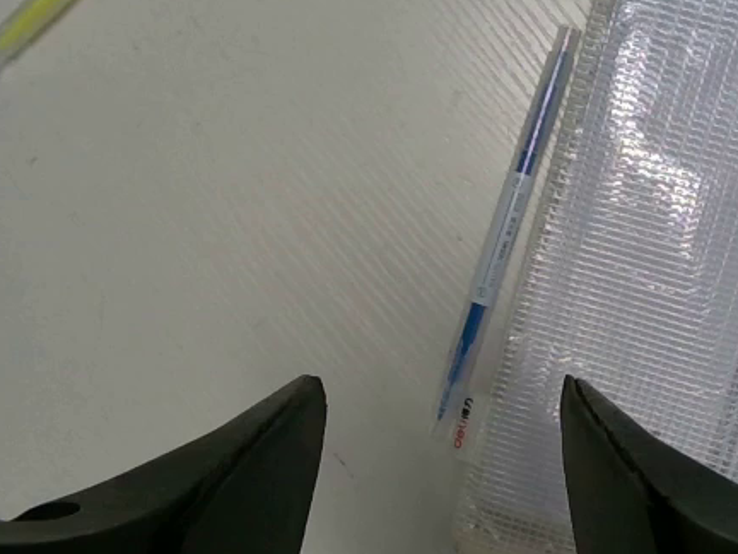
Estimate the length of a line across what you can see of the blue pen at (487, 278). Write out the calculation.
Real span ≈ 14.9 cm
Endpoints: (442, 420), (569, 28)
Apparent span = √((569 - 442)² + (420 - 28)²) = 412 px
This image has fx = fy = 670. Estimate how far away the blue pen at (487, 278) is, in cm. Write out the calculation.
Depth = focal length × real span / apparent span = 670 × 14.9 / 412 = 24.2 cm
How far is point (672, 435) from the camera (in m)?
0.24
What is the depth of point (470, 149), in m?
0.24
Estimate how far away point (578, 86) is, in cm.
23.5
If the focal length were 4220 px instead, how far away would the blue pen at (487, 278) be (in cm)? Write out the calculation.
Depth = focal length × real span / apparent span = 4220 × 14.9 / 412 = 152.6 cm
